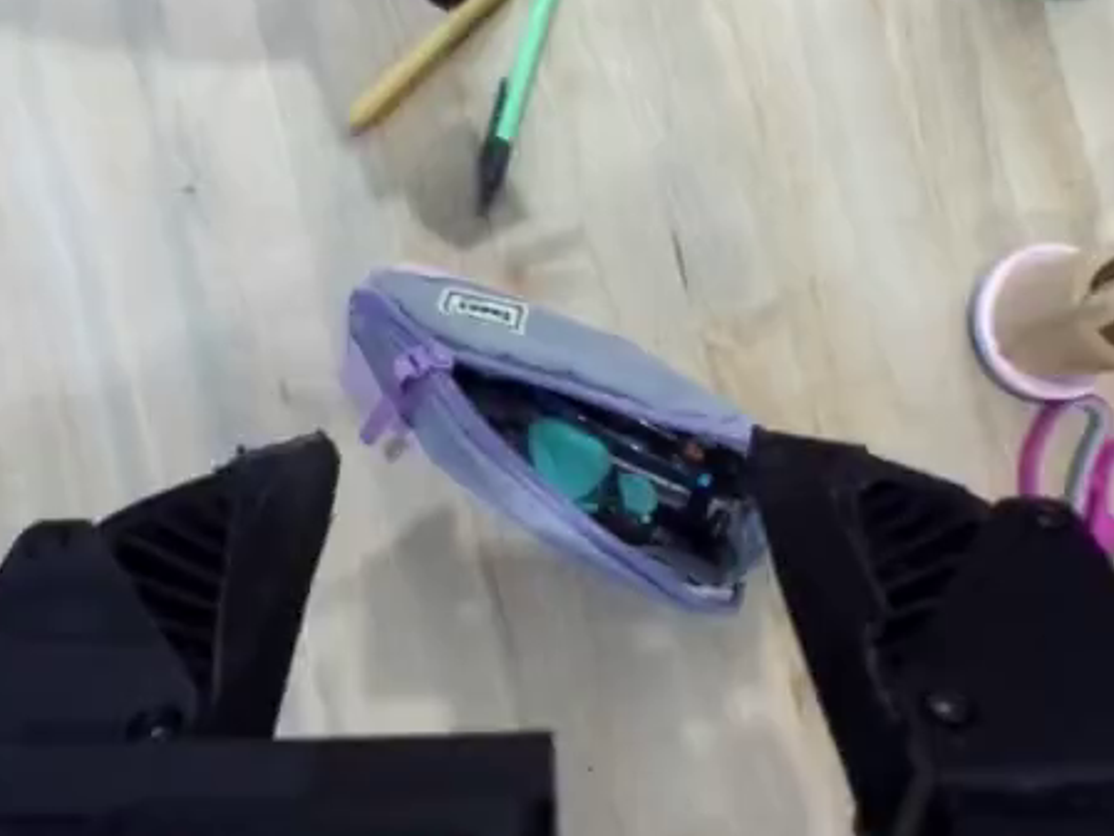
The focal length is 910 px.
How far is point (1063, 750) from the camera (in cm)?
10.4
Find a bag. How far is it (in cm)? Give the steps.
Position in the image: (581, 437)
Edge pixels: (513, 517), (601, 334)
Apparent size = sqrt((601 - 513)^2 + (517 - 334)^2) = 203 px
Actual size: about 8.8 cm
Depth = focal length * actual size / apparent size = 910 * 8.8 / 203 = 39.4 cm
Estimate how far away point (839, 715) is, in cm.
13.2
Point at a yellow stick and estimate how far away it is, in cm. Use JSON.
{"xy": [375, 102], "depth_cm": 45.7}
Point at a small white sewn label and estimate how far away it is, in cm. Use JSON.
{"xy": [465, 303], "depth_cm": 38.6}
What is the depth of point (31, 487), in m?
0.44
